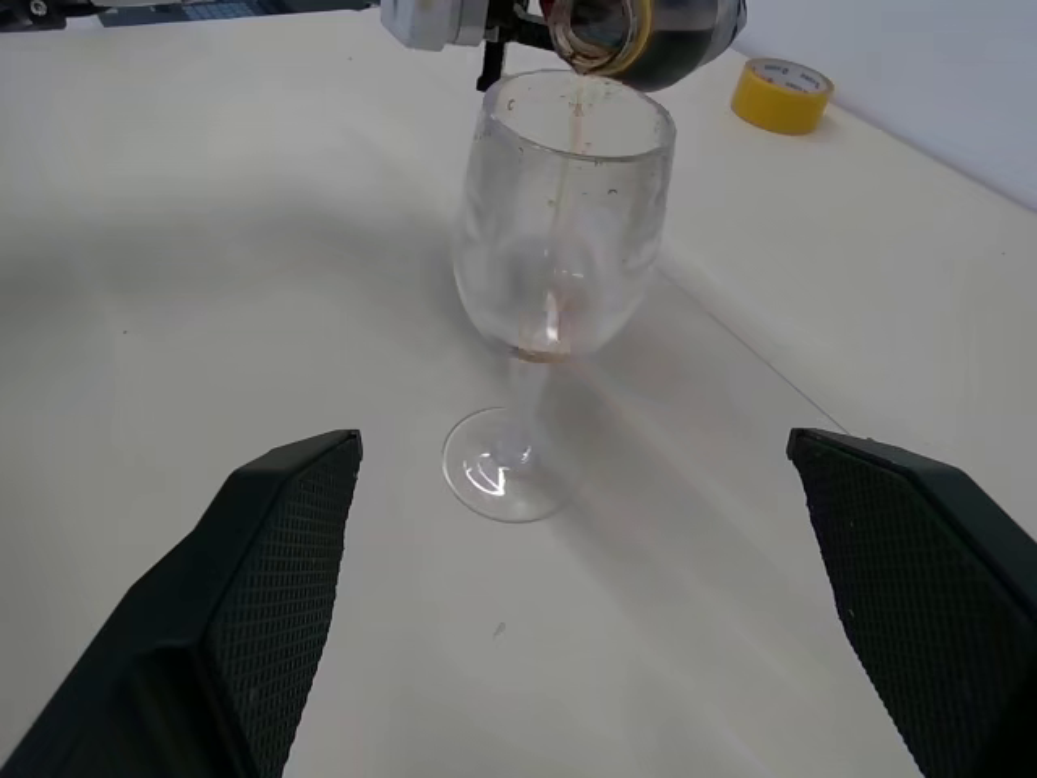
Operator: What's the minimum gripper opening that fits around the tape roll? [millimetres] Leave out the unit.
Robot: 88
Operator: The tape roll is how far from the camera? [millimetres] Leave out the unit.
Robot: 618
